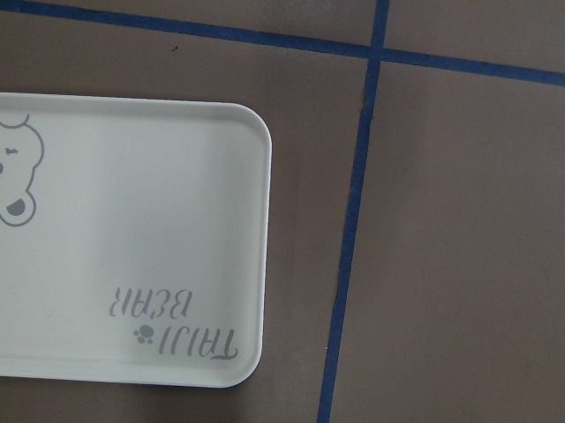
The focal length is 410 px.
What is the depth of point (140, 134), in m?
0.328
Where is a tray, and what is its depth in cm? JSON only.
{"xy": [134, 200], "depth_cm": 33.0}
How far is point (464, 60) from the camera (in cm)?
32.9
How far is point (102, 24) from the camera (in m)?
0.327
